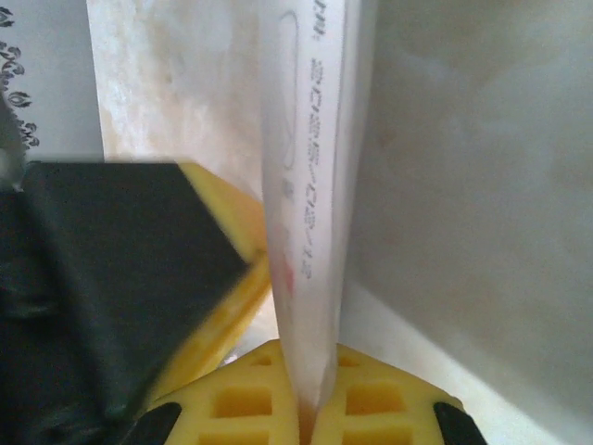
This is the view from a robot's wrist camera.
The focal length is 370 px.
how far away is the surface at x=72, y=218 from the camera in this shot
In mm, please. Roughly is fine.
70
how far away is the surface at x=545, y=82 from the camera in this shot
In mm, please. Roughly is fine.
69
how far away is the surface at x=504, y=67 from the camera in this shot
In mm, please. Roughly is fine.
73
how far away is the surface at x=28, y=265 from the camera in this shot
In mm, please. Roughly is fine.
69
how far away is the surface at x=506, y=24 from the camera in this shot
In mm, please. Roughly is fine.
71
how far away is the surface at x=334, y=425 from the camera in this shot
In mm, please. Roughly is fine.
58
